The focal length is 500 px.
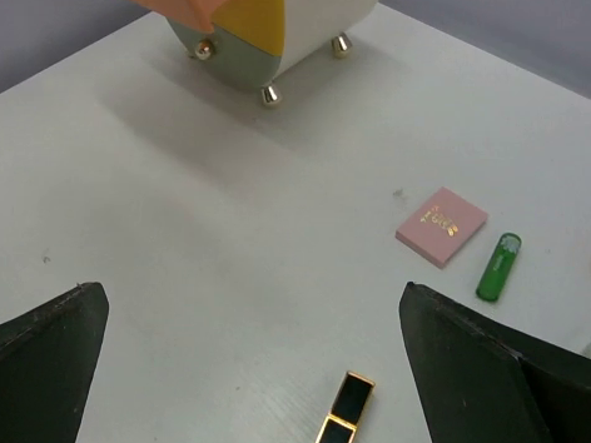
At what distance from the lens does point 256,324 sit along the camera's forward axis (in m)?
0.42

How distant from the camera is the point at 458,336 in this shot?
0.357 ft

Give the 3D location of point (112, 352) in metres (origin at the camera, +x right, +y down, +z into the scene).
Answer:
(-0.156, 0.112, 0.407)

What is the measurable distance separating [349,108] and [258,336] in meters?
0.30

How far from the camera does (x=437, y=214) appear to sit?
0.48 m

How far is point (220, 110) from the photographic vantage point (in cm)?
58.3

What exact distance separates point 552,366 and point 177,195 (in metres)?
0.46

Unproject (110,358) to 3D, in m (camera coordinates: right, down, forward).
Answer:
(-0.156, 0.116, 0.404)

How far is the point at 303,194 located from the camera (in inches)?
19.92

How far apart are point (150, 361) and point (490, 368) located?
35.7 cm

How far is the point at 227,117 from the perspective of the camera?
0.58m

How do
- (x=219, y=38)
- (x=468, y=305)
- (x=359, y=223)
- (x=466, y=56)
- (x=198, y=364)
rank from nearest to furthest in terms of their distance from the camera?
(x=198, y=364) → (x=468, y=305) → (x=359, y=223) → (x=219, y=38) → (x=466, y=56)

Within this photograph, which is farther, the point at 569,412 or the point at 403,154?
the point at 403,154

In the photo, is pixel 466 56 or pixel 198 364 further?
pixel 466 56

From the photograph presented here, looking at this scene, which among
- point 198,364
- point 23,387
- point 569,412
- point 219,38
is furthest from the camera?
point 219,38

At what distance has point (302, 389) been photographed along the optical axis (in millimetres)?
389

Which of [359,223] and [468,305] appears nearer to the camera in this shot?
[468,305]

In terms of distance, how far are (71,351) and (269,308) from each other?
1.044 feet

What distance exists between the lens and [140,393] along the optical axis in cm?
38.7

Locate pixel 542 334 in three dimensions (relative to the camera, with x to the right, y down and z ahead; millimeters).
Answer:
(199, 92, 416)

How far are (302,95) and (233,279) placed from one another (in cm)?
26.1

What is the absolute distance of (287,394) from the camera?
387 millimetres

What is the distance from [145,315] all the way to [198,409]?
97mm
